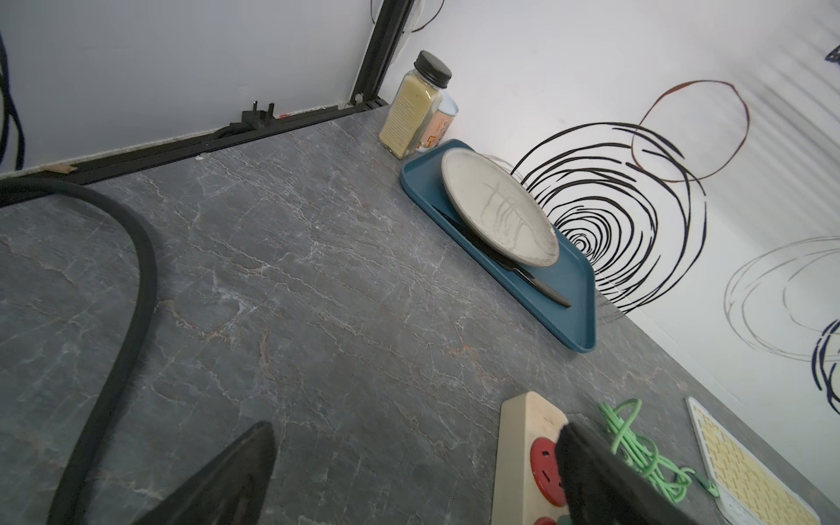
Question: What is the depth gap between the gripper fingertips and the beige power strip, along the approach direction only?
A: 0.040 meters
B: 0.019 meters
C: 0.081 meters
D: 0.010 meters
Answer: C

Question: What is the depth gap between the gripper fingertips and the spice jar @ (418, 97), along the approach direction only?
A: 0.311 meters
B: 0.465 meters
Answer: A

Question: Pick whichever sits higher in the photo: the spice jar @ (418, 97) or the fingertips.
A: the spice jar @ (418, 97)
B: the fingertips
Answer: A

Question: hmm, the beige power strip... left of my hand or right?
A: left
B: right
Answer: B

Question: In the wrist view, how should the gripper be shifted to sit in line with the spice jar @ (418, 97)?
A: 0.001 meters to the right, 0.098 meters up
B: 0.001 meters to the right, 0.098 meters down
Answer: A

